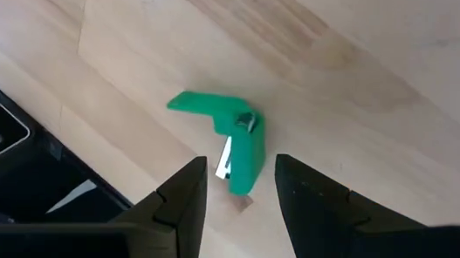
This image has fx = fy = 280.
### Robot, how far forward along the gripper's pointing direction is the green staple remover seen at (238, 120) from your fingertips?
approx. 1.4 centimeters

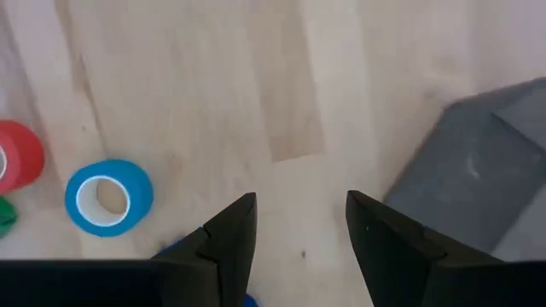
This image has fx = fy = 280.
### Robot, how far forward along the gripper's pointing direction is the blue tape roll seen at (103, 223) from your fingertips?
approx. 9.3 centimeters

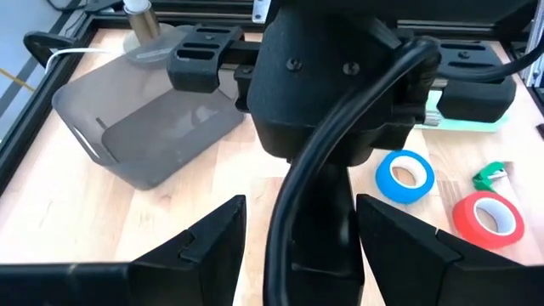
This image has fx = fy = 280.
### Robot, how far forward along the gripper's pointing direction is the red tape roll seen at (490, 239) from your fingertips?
approx. 14.5 centimeters

